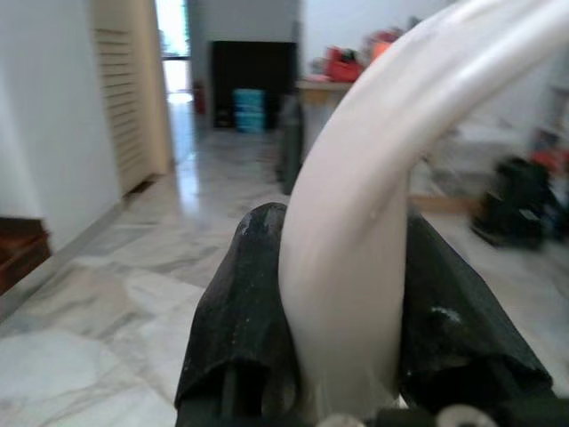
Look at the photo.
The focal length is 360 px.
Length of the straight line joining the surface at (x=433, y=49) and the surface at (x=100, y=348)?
117.5 cm or so.
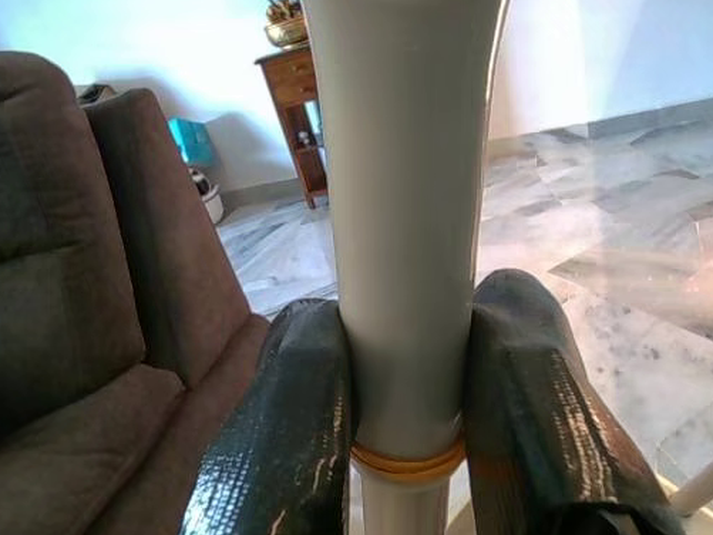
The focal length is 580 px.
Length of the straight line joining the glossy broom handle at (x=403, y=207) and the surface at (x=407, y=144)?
0.8 cm or so.
